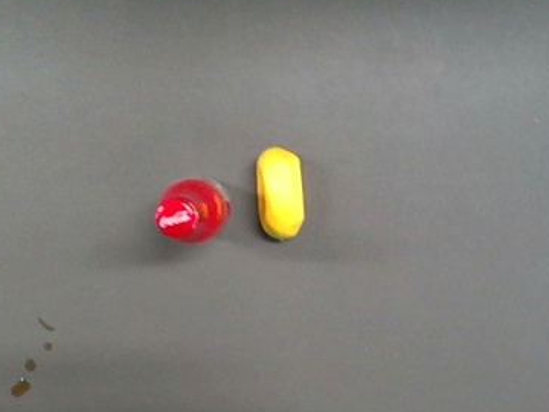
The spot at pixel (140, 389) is zero inches above the work surface.
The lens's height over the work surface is twenty-three inches.
